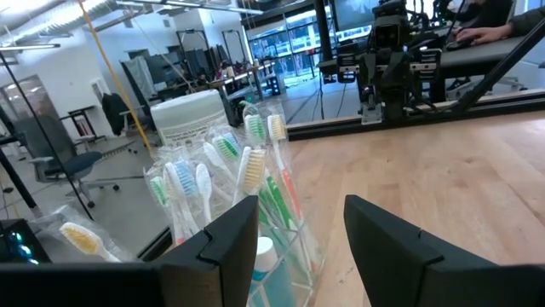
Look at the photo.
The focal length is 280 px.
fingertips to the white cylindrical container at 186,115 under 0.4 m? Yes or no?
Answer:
Yes.
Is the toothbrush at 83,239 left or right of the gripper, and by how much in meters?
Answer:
Roughly 0.146 m left.
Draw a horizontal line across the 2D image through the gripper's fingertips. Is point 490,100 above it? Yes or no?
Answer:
Yes.
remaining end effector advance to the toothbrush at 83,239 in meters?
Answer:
About 0.066 m along the axis.
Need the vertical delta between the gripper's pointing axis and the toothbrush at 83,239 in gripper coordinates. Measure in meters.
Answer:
Around 0.067 m down, I think.
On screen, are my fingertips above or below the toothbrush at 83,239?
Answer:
In the photo, the fingertips are above the toothbrush at 83,239.
